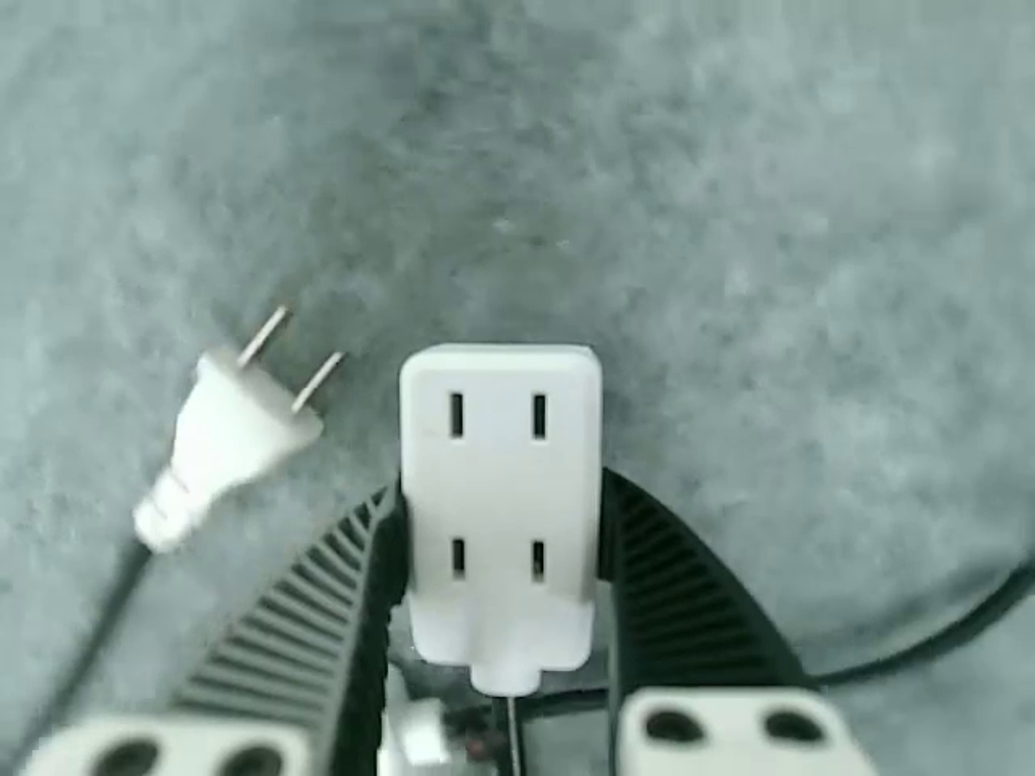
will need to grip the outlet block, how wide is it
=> Approximately 0.030 meters.
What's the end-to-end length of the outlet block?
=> About 0.058 meters, I think.
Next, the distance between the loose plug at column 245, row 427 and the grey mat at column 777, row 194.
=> Close to 0.107 meters.
